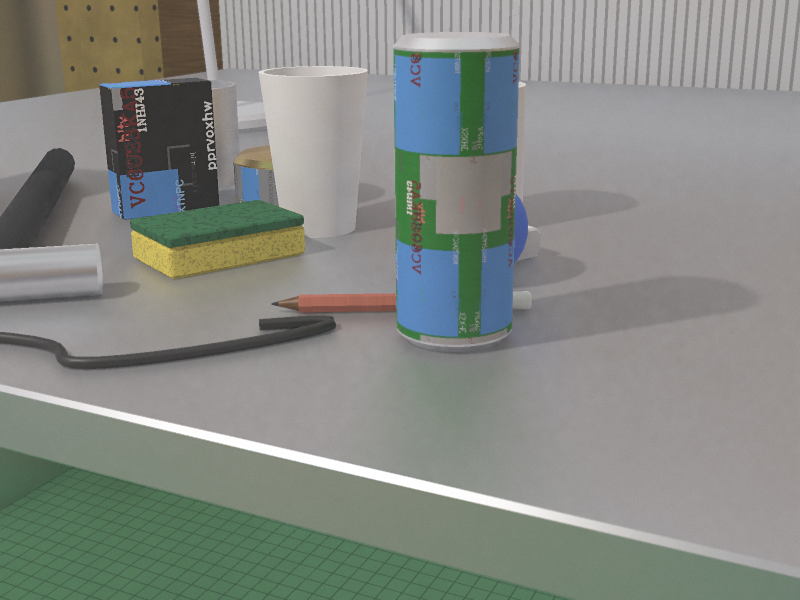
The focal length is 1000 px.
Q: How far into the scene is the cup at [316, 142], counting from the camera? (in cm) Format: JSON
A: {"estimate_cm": 60.8}
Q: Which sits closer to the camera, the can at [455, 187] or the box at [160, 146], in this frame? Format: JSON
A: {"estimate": "can"}
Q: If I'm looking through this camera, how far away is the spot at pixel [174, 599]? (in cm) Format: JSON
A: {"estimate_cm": 161.8}
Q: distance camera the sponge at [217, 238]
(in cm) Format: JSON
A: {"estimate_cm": 55.8}
